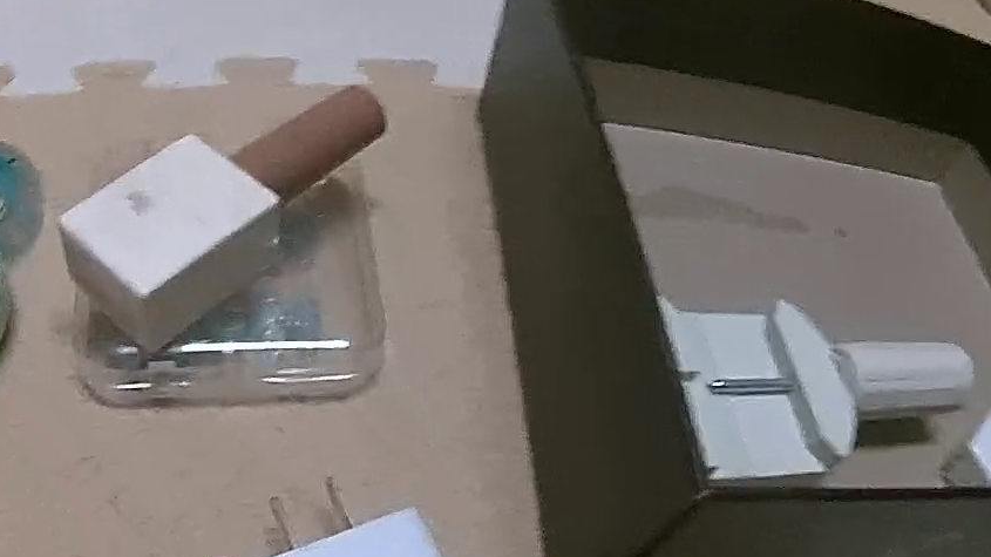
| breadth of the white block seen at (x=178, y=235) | 4 centimeters |
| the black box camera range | 14 centimeters |
